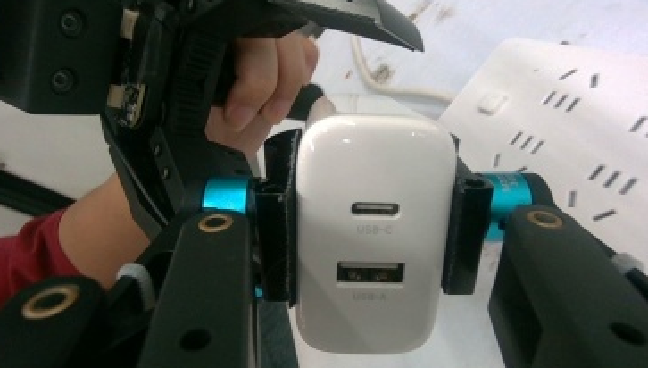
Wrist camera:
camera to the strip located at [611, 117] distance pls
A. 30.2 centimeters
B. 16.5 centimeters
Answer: B
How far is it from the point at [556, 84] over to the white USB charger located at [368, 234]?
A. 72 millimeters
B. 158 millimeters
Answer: B
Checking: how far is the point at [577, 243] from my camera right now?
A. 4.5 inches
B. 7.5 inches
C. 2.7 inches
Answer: C
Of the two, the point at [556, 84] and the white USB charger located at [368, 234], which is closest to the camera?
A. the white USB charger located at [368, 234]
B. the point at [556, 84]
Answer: A
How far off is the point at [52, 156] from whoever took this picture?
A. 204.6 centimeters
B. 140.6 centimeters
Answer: A
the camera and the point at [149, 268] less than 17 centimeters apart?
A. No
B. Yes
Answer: B
